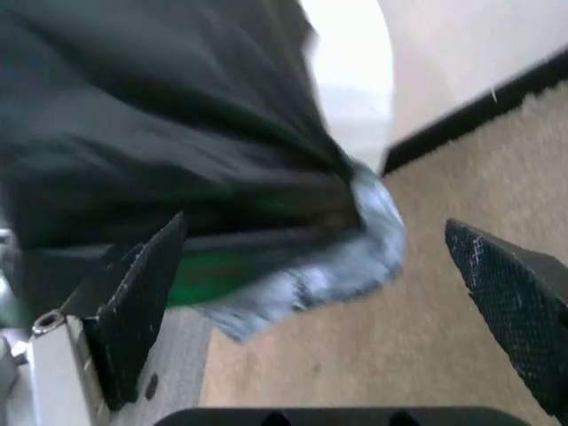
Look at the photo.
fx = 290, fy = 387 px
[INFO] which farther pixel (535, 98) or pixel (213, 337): pixel (213, 337)
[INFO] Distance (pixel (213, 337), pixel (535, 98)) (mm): 854
